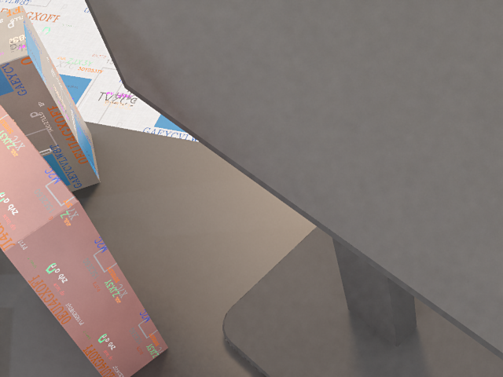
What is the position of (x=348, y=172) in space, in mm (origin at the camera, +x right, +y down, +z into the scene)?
(59, -10, 519)

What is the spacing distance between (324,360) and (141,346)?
158 millimetres

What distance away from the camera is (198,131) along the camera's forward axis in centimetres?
68.1

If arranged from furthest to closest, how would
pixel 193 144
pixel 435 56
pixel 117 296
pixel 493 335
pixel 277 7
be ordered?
pixel 193 144 → pixel 117 296 → pixel 493 335 → pixel 277 7 → pixel 435 56

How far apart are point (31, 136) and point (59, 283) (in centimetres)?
24.3

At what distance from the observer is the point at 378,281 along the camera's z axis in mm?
634

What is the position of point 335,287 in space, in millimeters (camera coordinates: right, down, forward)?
(74, 87, 749)

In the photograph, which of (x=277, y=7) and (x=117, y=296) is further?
(x=117, y=296)

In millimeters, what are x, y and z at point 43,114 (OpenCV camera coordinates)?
(-196, -70, 801)

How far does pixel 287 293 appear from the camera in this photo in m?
0.755

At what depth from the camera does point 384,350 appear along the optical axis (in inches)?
27.70

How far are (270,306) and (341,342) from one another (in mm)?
73

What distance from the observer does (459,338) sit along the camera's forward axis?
69.7 centimetres

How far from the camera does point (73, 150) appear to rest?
84.6 cm

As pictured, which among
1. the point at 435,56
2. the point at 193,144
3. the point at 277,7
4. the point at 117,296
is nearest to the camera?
the point at 435,56

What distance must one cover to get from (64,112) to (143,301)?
0.197m

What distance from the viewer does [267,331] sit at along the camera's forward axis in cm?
73.6

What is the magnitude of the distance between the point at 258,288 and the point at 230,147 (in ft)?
0.554

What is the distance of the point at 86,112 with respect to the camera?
2.066 m

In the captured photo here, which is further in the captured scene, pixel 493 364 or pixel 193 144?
pixel 193 144

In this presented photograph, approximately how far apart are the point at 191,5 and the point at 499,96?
0.235 m

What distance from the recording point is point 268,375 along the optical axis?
71.1cm
